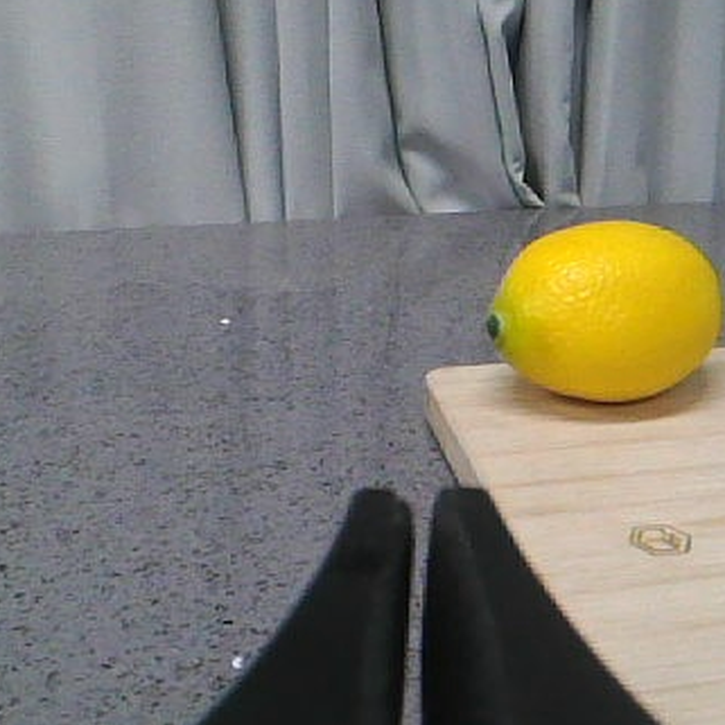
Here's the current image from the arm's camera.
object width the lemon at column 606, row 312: 3.2 in.
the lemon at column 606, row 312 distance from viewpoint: 14.7 in.
